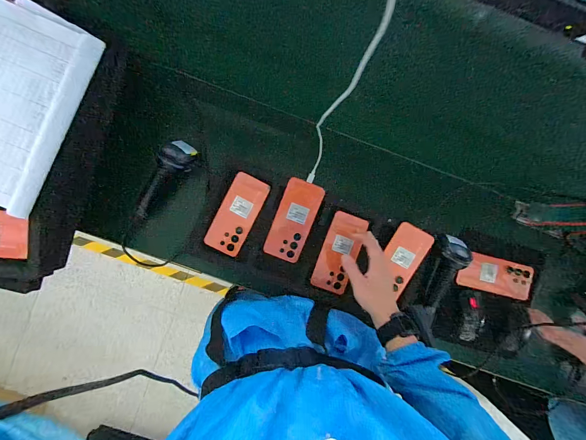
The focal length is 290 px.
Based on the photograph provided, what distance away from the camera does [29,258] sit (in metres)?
0.461

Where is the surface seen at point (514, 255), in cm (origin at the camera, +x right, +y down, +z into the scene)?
(52.0, 8.3, 67.8)

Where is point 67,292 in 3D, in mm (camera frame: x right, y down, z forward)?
(-980, 315, 1253)

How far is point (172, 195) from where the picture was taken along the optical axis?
0.582 metres

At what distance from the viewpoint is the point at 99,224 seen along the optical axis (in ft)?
1.789

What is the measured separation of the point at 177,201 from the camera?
0.588 metres

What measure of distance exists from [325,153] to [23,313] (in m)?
1.479

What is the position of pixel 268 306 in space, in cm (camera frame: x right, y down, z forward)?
(-4.6, 16.0, 53.6)

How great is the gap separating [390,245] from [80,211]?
59.4cm

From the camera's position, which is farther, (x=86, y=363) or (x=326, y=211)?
(x=86, y=363)

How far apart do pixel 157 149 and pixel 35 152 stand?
0.578 ft

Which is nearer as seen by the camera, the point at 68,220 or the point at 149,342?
the point at 68,220

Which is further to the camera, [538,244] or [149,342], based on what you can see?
[149,342]

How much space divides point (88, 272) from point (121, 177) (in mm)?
978

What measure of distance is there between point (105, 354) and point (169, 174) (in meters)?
1.096

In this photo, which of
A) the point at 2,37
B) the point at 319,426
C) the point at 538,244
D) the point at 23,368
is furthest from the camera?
the point at 23,368

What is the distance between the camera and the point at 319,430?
10.20 inches

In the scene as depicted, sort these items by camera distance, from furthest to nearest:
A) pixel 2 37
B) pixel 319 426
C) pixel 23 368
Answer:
pixel 23 368
pixel 2 37
pixel 319 426

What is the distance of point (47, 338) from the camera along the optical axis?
1223 millimetres

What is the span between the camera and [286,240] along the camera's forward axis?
60.2 cm

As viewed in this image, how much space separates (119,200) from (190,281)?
0.833 meters

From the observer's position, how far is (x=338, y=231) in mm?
616

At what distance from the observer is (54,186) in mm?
458
